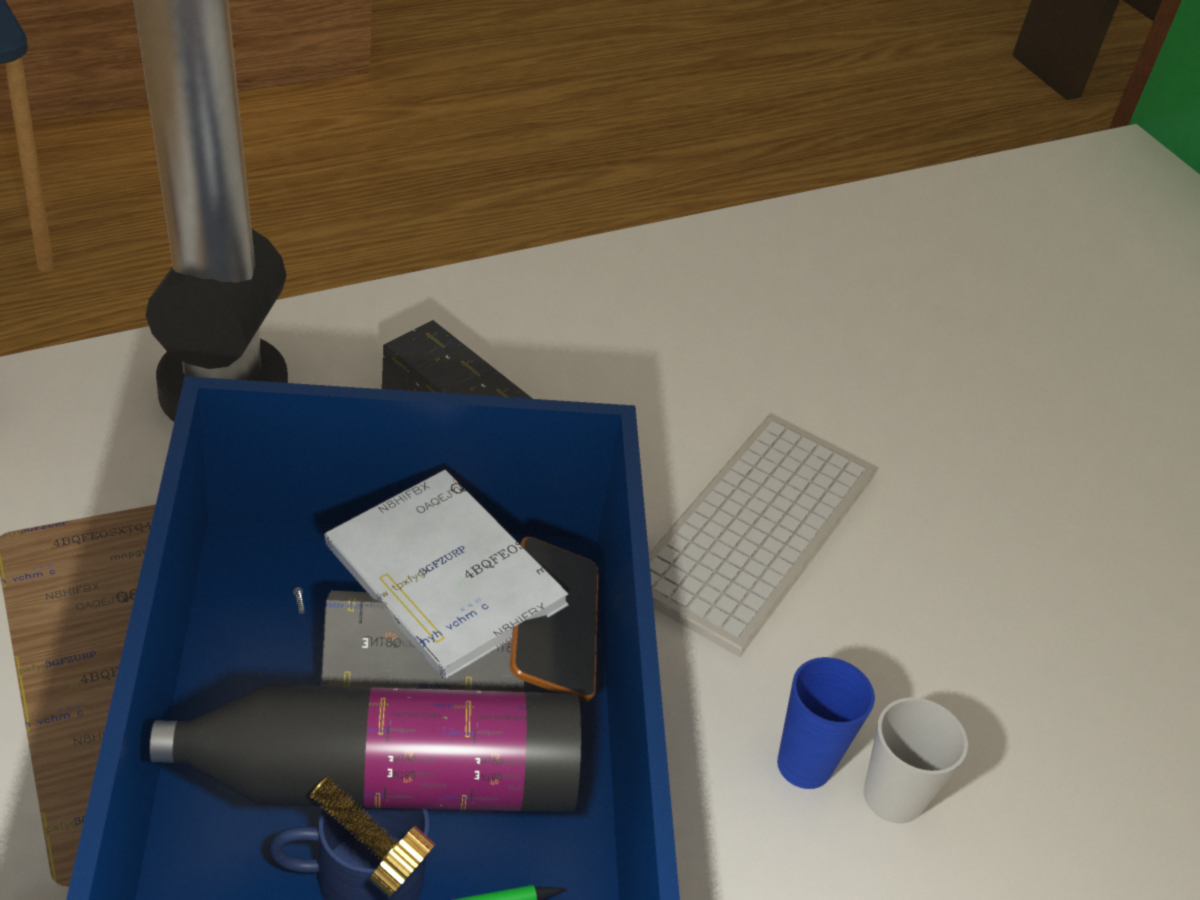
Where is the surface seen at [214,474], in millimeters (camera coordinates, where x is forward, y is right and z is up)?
(1394, -355, -23)

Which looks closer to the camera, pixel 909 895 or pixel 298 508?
pixel 909 895

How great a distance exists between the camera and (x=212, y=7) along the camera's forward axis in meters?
1.239

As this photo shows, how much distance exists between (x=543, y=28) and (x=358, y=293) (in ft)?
6.880

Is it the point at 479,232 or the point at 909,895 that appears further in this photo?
the point at 479,232

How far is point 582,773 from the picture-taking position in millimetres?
1284

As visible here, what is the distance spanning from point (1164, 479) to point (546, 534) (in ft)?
2.283

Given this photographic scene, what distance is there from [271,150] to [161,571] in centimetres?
209.5

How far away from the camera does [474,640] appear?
3.995ft

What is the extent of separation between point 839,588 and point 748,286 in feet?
1.542

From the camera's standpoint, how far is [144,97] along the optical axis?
3.162 meters

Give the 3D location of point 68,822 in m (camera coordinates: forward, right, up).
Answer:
(1.194, -0.419, -0.294)

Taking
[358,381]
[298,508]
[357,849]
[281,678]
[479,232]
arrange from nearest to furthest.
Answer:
[357,849]
[281,678]
[298,508]
[358,381]
[479,232]

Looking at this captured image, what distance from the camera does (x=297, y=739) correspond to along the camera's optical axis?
1.083m

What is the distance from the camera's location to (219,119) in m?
1.306

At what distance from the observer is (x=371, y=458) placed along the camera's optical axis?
1389mm

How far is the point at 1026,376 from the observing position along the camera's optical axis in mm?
1753
